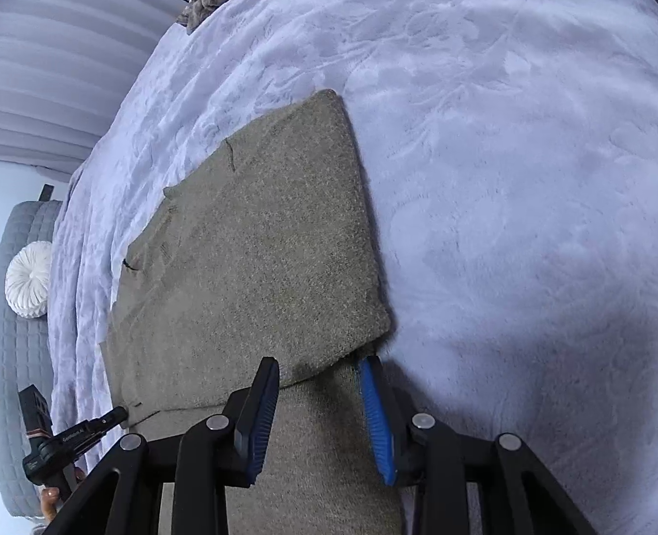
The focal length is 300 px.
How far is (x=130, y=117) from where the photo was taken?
2.151 feet

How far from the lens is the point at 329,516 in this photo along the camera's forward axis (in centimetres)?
11.2

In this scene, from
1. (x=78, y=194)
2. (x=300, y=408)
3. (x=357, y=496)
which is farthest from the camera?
(x=78, y=194)

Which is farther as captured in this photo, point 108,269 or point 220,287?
point 108,269

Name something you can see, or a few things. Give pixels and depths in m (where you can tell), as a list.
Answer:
- grey quilted seat (12,372)
- round white cushion (29,280)
- blanket (519,202): 0.103 m

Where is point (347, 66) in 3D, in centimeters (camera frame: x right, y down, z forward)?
(1.4, -13.8, 17.0)

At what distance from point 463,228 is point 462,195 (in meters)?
0.01

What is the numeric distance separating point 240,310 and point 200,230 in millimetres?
87

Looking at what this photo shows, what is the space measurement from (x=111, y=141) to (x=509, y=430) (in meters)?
1.28

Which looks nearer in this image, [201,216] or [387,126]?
[387,126]

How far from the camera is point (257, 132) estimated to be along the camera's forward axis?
0.20m

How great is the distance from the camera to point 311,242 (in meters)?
0.15

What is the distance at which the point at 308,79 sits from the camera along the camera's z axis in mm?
187

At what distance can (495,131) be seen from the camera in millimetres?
114

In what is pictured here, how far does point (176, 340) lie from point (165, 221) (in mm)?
132

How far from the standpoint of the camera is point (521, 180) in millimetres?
104

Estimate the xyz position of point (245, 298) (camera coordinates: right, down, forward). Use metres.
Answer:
(-0.049, 0.018, 0.172)

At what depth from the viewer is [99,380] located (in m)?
0.41
